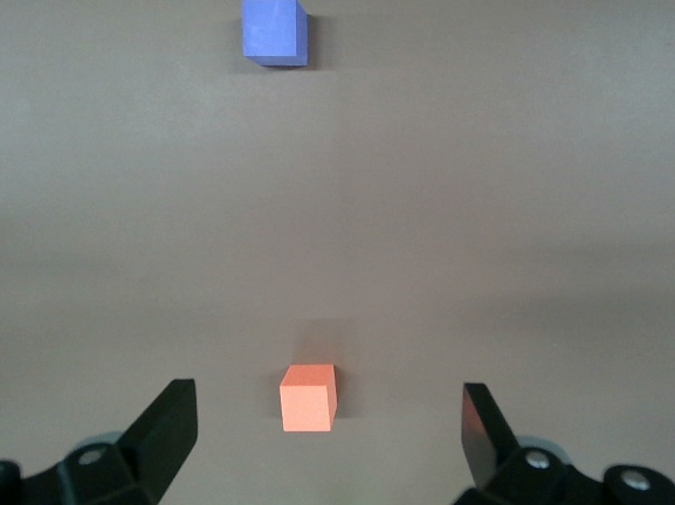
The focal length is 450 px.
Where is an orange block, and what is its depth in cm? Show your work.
Location: (307, 387)
Edges: (308, 365), (308, 430)
Size in pixels = 430 - 365 = 65 px
Actual size: about 8.1 cm
Depth = focal length * actual size / size in pixels = 450 * 8.1 / 65 = 56.1 cm
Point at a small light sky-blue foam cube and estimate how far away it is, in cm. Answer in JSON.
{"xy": [275, 22], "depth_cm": 48.6}
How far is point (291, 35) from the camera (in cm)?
48.8
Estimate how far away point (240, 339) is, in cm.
61.9
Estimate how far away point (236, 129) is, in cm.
57.1
